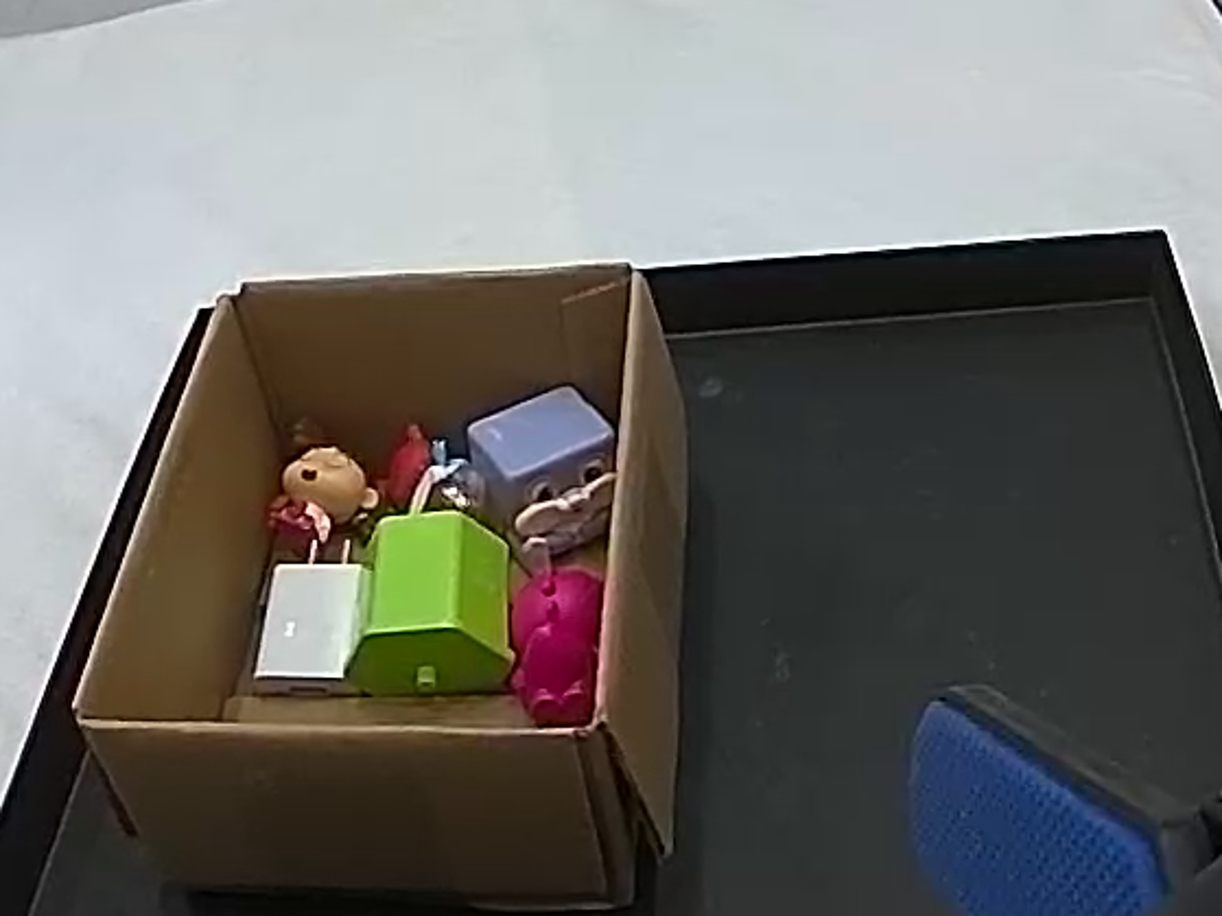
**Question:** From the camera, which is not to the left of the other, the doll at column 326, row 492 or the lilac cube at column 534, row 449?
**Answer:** The lilac cube.

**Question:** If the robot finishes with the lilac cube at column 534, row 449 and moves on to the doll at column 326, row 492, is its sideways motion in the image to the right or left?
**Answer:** Left.

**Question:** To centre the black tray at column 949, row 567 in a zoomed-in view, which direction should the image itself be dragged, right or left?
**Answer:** Left.

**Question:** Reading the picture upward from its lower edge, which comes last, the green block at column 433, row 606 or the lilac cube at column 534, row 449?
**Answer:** The lilac cube.

